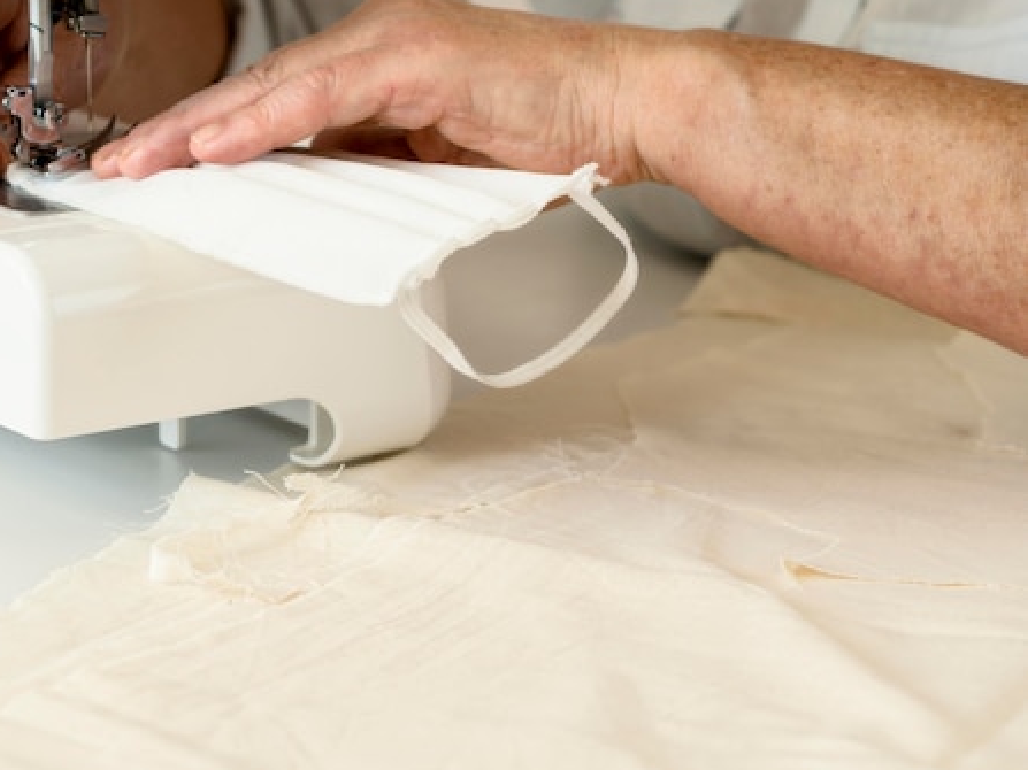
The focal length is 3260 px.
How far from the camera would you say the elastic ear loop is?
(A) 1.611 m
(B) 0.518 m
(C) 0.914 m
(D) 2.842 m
(C) 0.914 m
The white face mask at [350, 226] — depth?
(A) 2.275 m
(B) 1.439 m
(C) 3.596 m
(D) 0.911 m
(D) 0.911 m
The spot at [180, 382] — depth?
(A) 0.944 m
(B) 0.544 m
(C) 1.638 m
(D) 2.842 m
(A) 0.944 m
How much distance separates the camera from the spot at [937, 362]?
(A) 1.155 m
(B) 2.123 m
(A) 1.155 m
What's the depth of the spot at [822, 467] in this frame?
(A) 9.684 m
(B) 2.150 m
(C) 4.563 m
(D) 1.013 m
(D) 1.013 m
